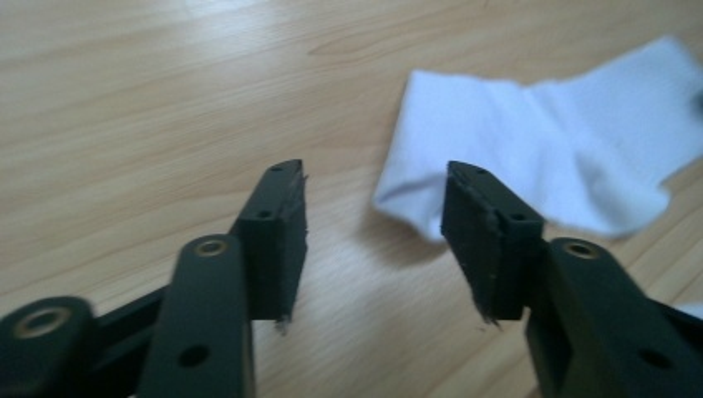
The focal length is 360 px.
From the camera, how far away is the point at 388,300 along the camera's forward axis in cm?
13.6

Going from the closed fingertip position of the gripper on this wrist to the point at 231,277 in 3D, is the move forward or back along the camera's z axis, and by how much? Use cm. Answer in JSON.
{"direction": "back", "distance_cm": 4.1}

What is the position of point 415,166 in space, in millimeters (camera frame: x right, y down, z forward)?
(27, -14, 154)

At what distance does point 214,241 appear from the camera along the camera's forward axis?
77mm

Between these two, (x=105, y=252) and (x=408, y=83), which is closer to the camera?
(x=105, y=252)

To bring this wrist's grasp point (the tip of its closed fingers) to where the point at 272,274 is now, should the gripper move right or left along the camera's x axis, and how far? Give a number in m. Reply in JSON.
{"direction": "left", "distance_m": 0.022}

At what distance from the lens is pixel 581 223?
16.0 centimetres

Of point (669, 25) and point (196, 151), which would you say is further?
point (669, 25)

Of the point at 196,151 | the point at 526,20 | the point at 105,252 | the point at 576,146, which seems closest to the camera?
the point at 105,252

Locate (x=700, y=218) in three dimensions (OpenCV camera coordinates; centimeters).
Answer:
(17.2, 0.9, 17.7)

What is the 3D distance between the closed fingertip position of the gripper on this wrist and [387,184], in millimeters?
47

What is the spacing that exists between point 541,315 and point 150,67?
18.8cm

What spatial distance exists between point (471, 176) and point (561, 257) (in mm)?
34

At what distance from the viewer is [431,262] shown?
14.6 centimetres

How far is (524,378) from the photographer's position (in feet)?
0.426

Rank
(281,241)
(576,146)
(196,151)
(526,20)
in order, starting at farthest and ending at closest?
(526,20), (576,146), (196,151), (281,241)

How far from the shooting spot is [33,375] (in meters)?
0.048

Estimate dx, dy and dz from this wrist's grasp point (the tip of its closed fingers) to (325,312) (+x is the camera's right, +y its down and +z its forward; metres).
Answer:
(-0.014, 0.046, 0.023)

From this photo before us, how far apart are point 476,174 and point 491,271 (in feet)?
0.098

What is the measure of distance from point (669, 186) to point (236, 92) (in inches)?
8.76

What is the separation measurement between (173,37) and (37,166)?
87mm

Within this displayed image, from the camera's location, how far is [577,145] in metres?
0.183

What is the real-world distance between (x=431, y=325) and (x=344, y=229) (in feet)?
0.163

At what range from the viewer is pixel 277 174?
3.97 inches

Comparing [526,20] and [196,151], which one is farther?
[526,20]

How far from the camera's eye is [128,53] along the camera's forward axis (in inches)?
6.77

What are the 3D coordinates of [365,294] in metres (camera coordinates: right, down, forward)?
(0.005, 0.036, 0.136)
